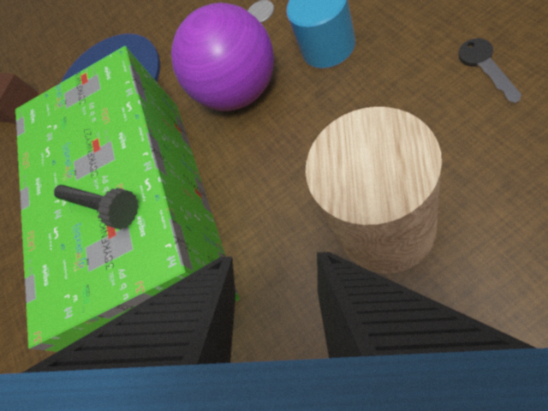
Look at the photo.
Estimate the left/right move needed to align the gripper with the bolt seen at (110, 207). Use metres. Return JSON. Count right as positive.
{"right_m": -0.074}
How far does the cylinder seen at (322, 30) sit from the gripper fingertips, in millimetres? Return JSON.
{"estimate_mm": 181}
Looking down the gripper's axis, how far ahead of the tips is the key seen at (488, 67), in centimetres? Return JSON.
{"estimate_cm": 13.6}
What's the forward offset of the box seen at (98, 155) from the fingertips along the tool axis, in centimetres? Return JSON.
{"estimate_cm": 10.9}
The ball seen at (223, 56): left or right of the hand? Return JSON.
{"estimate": "left"}
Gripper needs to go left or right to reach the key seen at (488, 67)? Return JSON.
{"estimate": "right"}
